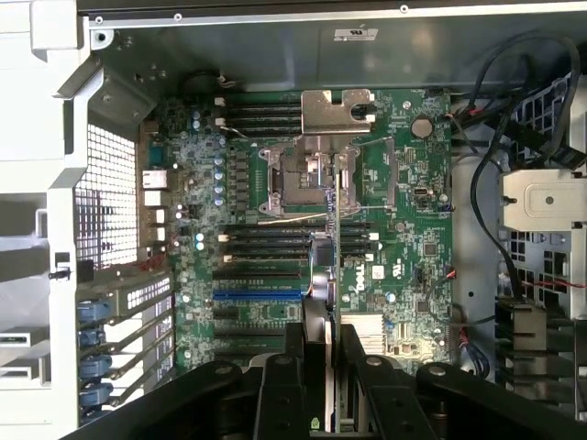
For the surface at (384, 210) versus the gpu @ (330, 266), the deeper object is the surface at (384, 210).
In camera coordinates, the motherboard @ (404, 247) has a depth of 361mm.
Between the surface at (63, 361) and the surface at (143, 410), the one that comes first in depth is the surface at (143, 410).
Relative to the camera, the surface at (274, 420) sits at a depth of 76mm.
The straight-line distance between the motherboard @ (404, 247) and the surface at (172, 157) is 253mm.
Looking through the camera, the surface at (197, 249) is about 373mm away.
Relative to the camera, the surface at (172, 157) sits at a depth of 373mm.
